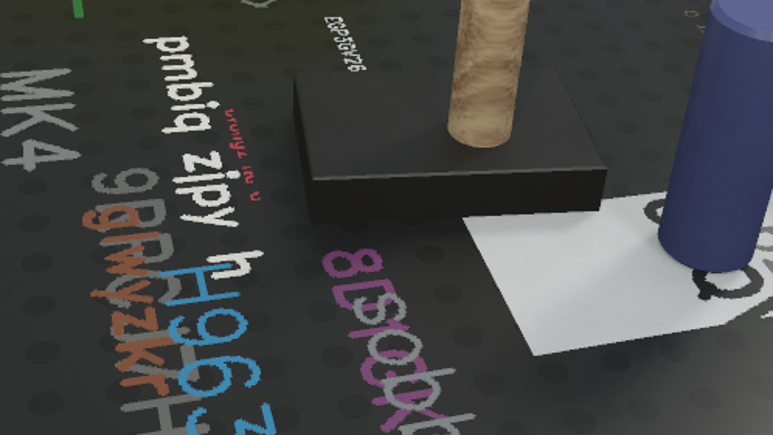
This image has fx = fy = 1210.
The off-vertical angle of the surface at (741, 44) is 0 deg.
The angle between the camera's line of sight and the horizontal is 37 deg.
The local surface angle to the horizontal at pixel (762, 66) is 90 deg.
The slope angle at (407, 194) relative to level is 90 deg.
